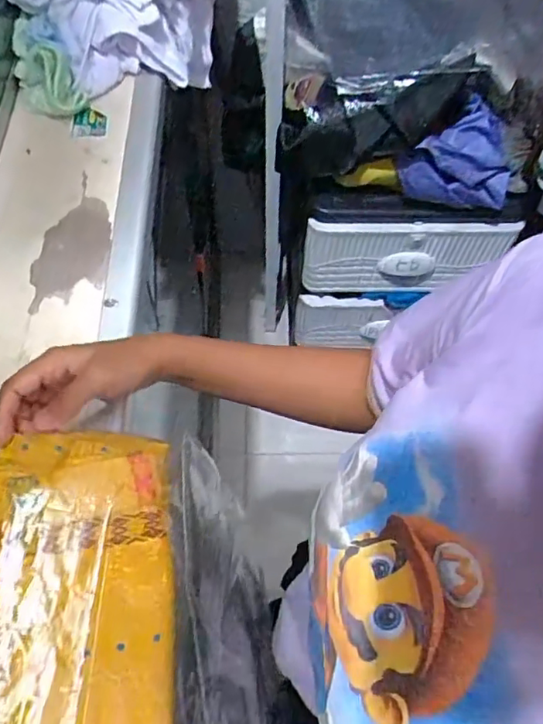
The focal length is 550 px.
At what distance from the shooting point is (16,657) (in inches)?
12.47

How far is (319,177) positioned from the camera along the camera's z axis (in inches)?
36.08

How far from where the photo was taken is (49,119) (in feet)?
1.997

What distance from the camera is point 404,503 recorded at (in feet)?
1.004

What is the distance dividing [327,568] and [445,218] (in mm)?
762

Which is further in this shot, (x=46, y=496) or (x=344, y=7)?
(x=344, y=7)

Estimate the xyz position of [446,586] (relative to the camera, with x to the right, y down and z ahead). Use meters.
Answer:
(0.087, 0.112, 0.277)

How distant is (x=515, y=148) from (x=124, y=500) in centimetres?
79.5

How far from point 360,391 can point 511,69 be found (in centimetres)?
61.5

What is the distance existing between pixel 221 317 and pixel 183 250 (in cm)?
26.1

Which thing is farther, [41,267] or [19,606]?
[41,267]

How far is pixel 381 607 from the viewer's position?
30.0 centimetres

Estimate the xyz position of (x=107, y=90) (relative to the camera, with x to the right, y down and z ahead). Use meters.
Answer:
(-0.188, -0.310, 0.634)

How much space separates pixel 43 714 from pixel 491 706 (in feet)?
0.773

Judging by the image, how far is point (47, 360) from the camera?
1.329 ft

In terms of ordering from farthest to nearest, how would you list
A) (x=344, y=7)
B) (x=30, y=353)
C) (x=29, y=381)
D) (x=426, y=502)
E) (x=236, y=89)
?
(x=236, y=89)
(x=344, y=7)
(x=30, y=353)
(x=29, y=381)
(x=426, y=502)

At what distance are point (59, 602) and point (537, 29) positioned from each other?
2.936 feet

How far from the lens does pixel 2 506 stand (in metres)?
0.350

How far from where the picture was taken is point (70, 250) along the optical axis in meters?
0.526

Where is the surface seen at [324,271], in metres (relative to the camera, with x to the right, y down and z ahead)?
(0.104, -0.177, 1.091)

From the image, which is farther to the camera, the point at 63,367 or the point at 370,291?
the point at 370,291

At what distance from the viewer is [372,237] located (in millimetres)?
1000

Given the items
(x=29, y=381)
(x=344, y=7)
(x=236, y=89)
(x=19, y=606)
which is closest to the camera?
(x=19, y=606)
